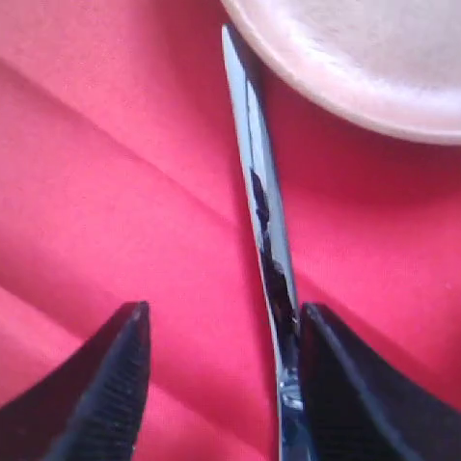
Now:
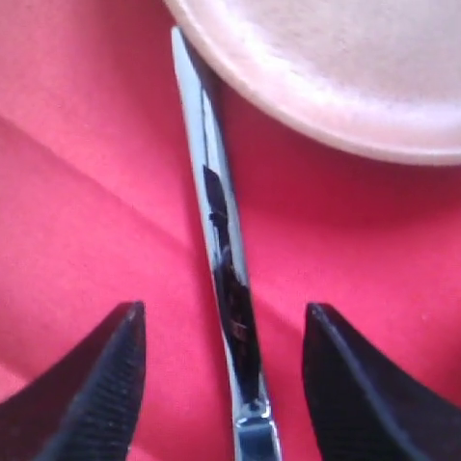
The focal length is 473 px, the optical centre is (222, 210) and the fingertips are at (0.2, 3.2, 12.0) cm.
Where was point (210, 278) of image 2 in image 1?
[256, 252]
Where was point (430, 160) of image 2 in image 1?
[454, 141]
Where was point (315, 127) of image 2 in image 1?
[352, 112]
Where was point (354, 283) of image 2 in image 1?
[383, 255]
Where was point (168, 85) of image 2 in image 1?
[219, 78]
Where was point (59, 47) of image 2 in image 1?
[121, 45]
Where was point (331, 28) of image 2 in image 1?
[365, 25]
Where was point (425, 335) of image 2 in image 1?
[450, 302]
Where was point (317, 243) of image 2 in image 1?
[351, 219]
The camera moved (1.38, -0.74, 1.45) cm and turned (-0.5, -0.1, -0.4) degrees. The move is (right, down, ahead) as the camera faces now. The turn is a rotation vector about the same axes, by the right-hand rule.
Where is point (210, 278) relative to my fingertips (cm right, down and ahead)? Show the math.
Match in image 1: (256, 252)
Lens distortion: small
Corrected for the turn = (256, 252) rotated by (0.5, 0.1, 0.4) degrees = (257, 248)
Disparity in x = 257 − 210 = 47 px
Pixels from centre = 257 − 222 = 35 px
Depth = (focal length × move right − pixels from centre × move ahead) / disparity = (473 × 1.38 − 35 × 1.45) / 47 = (652.74 − 50.75) / 47 = 601.99 / 47 = 12.8 cm
Right of the camera = (x − centre x) × depth / focal length = (210 − 222) × 12.8 / 473 = -0.3 cm
Down from the camera = (y − centre y) × depth / focal length = (278 − 210) × 12.8 / 473 = 1.8 cm
From the fingertips = (right, down, depth) − fingertips = (-0.3, 1.8, 12.8) − (0.2, 3.2, 12.0) = (-0.5, -1.4, 0.8) cm
Between the fingers? maybe
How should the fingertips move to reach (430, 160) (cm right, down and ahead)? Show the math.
Match in image 1: (454, 141)
Lens distortion: small
Corrected for the turn = (454, 141) rotated by (0.5, 0.1, 0.4) degrees = (456, 138)
Disparity in x = 456 − 430 = 26 px
Pixels from centre = 456 − 222 = 234 px
Depth = (focal length × move right − pixels from centre × move ahead) / disparity = (473 × 1.38 − 234 × 1.45) / 26 = (652.74 − 339.3) / 26 = 313.44 / 26 = 12.1 cm
Right of the camera = (x − centre x) × depth / focal length = (430 − 222) × 12.1 / 473 = 5.3 cm
Down from the camera = (y − centre y) × depth / focal length = (160 − 210) × 12.1 / 473 = -1.3 cm
From the fingertips = (right, down, depth) − fingertips = (5.3, -1.3, 12.1) − (0.2, 3.2, 12.0) = (5.1, -4.5, 0.1) cm
Between the fingers? no
